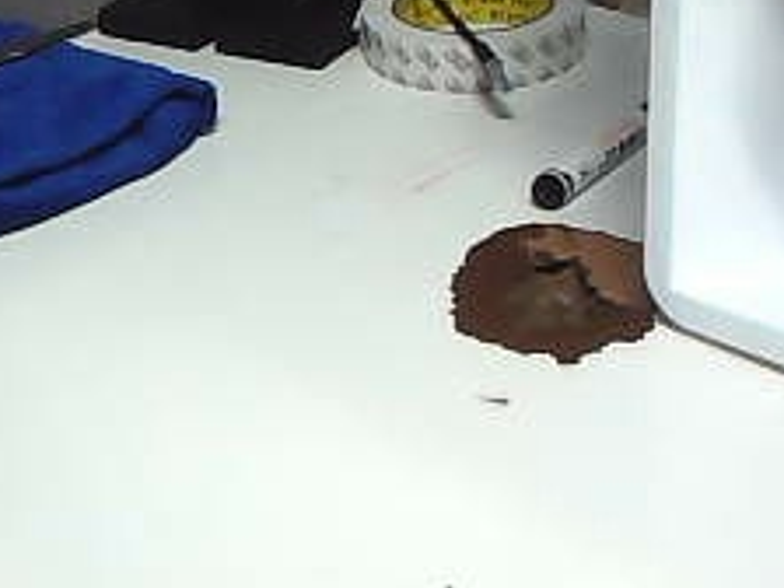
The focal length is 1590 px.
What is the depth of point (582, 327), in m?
0.584
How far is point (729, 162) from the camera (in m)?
0.552
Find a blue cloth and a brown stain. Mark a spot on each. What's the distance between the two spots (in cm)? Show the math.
Blue cloth: at (43, 134), depth ≈ 70.3 cm
Brown stain: at (558, 292), depth ≈ 60.9 cm
Gap across the image ≈ 22.4 cm
Depth gap = 70.3 − 60.9 = 9.4 cm
Straight-line distance = √(gap across the image² + depth gap²) = √(22.4² + 9.4²) = 24.3 cm
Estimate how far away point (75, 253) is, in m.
0.664
